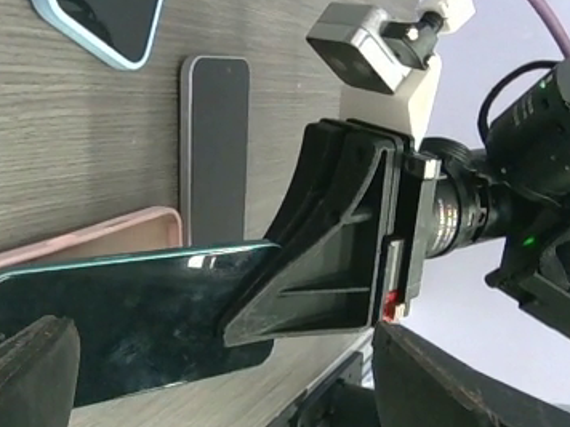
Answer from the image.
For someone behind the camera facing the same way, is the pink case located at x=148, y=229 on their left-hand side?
yes
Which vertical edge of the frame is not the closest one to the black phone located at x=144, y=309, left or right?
right
